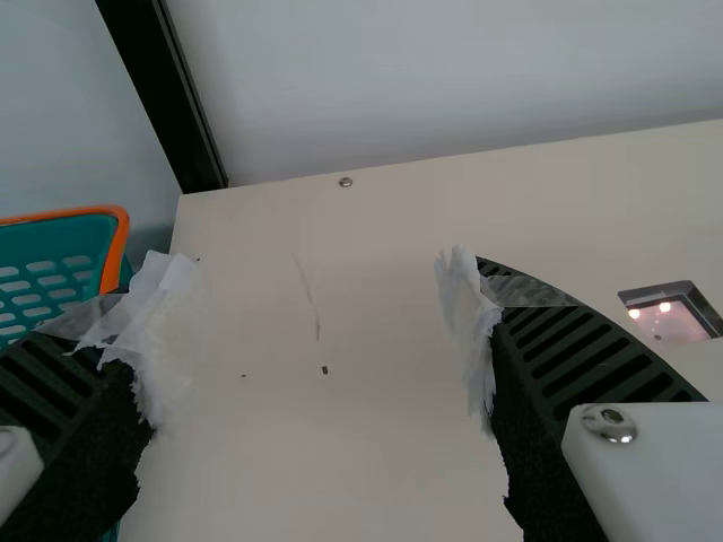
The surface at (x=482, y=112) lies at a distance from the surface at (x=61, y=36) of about 15.7 inches.
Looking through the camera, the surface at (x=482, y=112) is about 18.8 inches away.
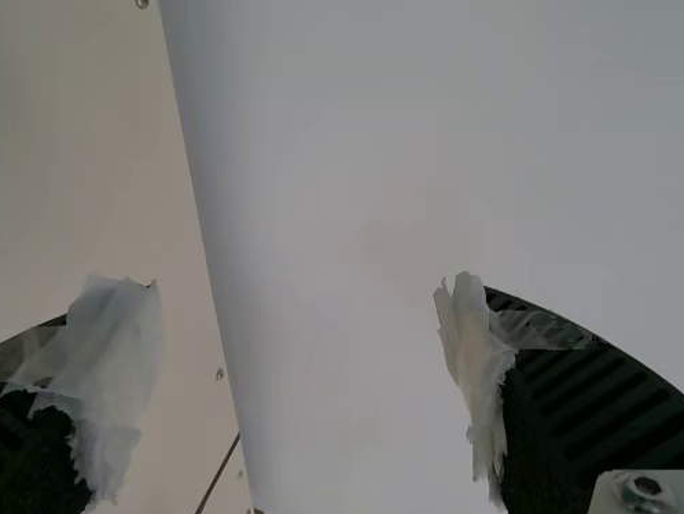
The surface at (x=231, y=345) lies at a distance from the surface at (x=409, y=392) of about 9.5 inches.
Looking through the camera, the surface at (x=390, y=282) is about 22.0 inches away.
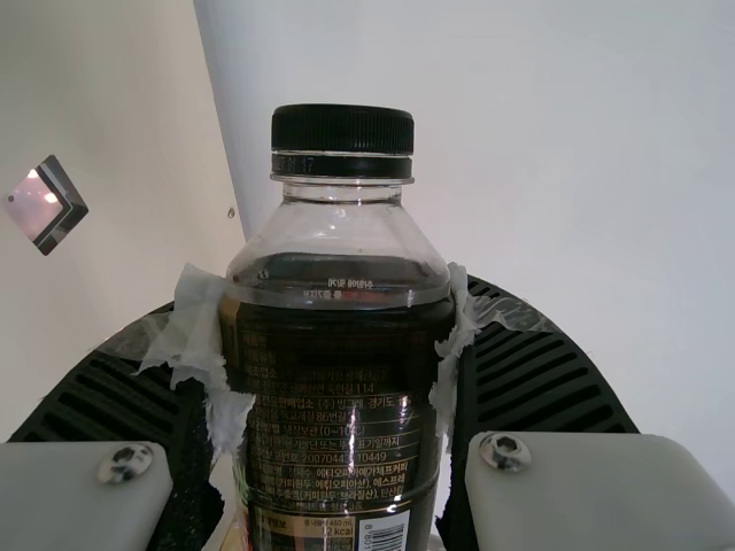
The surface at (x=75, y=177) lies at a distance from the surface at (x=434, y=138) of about 13.3 inches.
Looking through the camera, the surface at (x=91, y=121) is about 13.5 inches away.
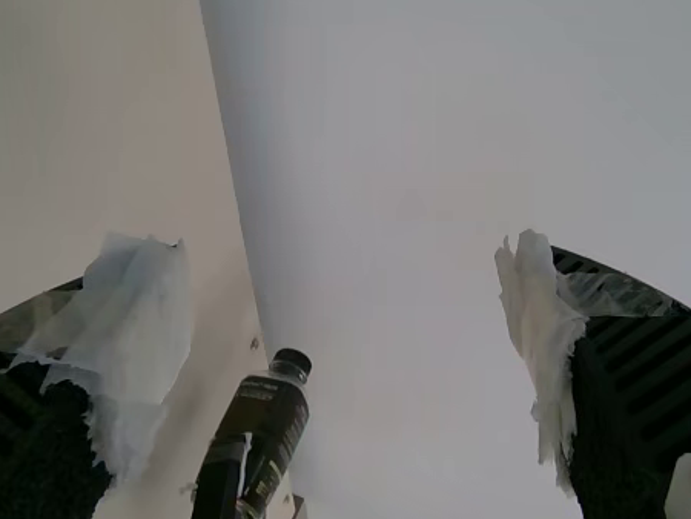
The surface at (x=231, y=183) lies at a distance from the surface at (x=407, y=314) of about 8.9 inches.
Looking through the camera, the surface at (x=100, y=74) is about 14.5 inches away.
